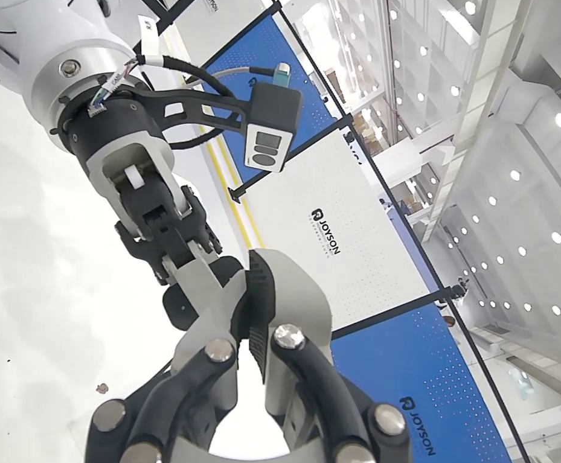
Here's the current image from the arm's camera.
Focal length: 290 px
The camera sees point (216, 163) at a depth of two hundred one centimetres.
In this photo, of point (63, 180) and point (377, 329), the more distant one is point (377, 329).
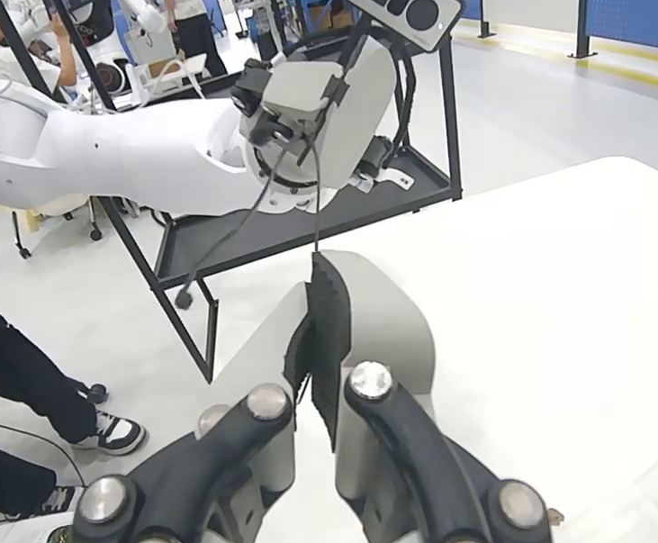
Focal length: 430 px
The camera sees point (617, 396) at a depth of thirty-four centimetres.
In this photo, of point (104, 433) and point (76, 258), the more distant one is point (76, 258).
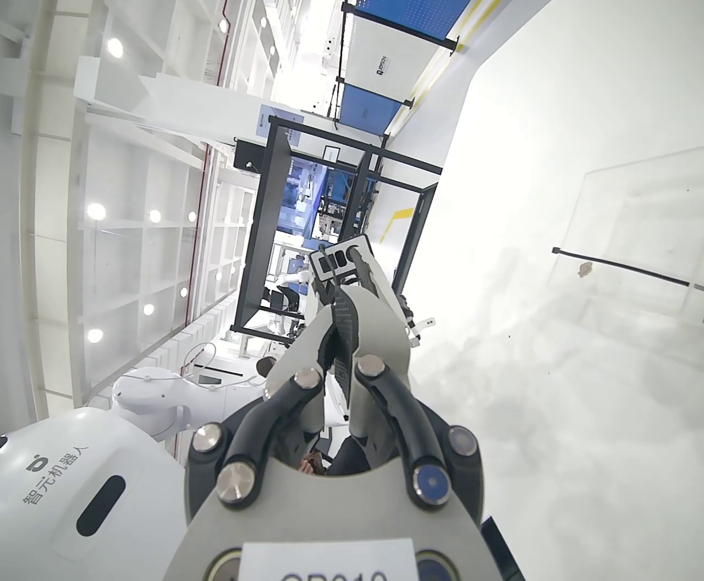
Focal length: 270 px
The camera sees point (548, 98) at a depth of thirty-one centimetres.
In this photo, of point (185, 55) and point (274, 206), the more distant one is point (185, 55).
